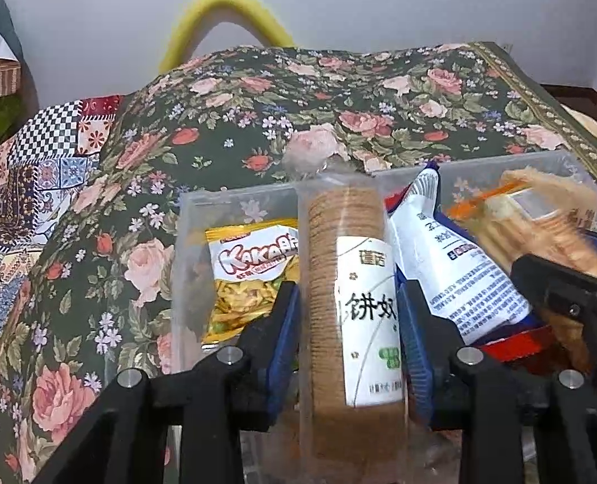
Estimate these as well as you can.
point [394, 286] range from camera - 0.118 m
point [431, 338] camera depth - 0.085 m
farther object (point [252, 344] | point [545, 360]) - point [545, 360]
nearer the camera, point [579, 254] or point [536, 109] - point [579, 254]
point [577, 336] camera range - 0.100 m
Distance (point [579, 254], point [536, 109]) - 0.337 m
Euclidean distance point [577, 336] to point [431, 338] - 0.077 m
